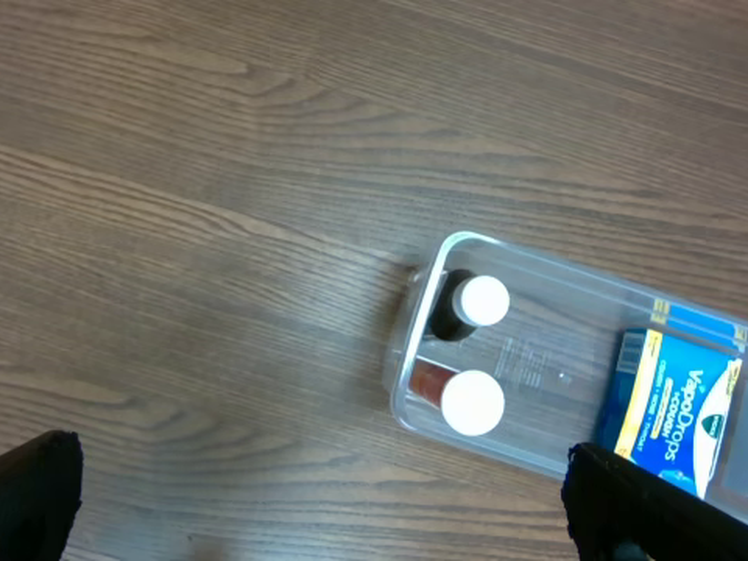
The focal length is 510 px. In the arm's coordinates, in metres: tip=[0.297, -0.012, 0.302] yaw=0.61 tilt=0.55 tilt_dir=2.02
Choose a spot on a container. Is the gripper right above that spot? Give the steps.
Container: at (546, 349)
Going straight down, the gripper lands at: (282, 357)
Error right in the picture ≈ 0.219 m
Error up in the picture ≈ 0.007 m
Picture right, in the arm's axes = (cos(yaw), sin(yaw)) = (cos(0.61), sin(0.61)) = (0.820, 0.573)
Picture up, in the arm's axes = (-sin(yaw), cos(yaw)) = (-0.573, 0.820)
Move = error right × picture right + error up × picture up = 0.219 × (0.820, 0.573) + 0.007 × (-0.573, 0.820) = (0.176, 0.131) m
Goal = tip + move = (0.297, -0.012) + (0.176, 0.131) = (0.473, 0.119) m
Distance to move = √(0.176² + 0.131²) = 0.219 m
Lined up (within 0.02 m)? 0.219 ≥ 0.02, so no
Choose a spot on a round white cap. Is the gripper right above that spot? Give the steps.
Round white cap: at (472, 399)
Going straight down, the gripper lands at: (282, 357)
Error right in the picture ≈ 0.099 m
Error up in the picture ≈ -0.013 m
Picture right, in the arm's axes = (cos(yaw), sin(yaw)) = (cos(0.61), sin(0.61)) = (0.820, 0.573)
Picture up, in the arm's axes = (-sin(yaw), cos(yaw)) = (-0.573, 0.820)
Move = error right × picture right + error up × picture up = 0.099 × (0.820, 0.573) + (-0.013) × (-0.573, 0.820) = (0.089, 0.046) m
Goal = tip + move = (0.297, -0.012) + (0.089, 0.046) = (0.386, 0.034) m
Distance to move = √(0.089² + 0.046²) = 0.100 m
Lined up (within 0.02 m)? 0.100 ≥ 0.02, so no
